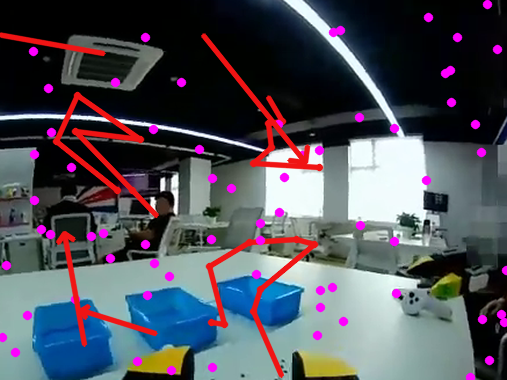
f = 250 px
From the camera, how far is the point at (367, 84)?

approximately 2.51 metres

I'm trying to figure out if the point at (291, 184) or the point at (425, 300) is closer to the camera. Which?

the point at (425, 300)

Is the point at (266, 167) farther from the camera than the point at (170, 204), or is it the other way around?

the point at (266, 167)

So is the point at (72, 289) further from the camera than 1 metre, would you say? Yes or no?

no

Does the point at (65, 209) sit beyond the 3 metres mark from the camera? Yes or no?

no

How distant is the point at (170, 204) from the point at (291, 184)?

approximately 3.24 metres

